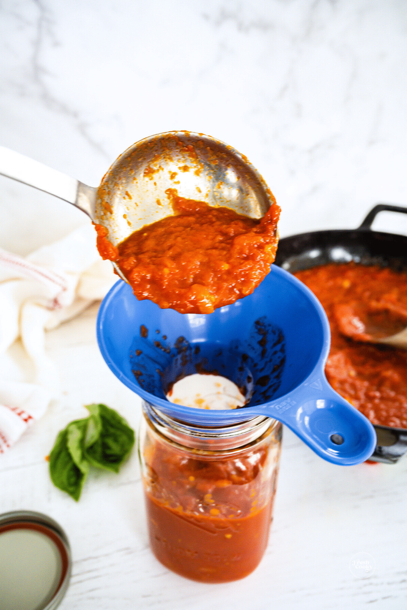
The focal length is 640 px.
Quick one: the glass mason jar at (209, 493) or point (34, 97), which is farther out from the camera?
point (34, 97)
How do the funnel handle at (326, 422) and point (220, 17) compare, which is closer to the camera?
the funnel handle at (326, 422)
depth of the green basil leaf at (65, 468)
approx. 46.1 centimetres
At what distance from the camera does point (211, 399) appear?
approx. 44.7 centimetres
